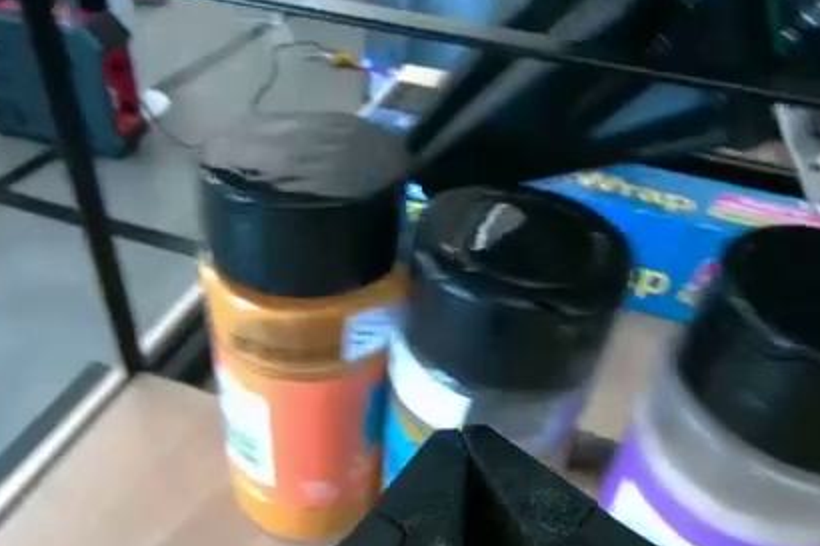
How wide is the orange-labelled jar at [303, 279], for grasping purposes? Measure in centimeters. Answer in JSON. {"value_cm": 4}
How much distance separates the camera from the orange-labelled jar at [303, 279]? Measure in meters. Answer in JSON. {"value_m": 0.13}
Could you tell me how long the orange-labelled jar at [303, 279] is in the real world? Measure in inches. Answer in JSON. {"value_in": 4}
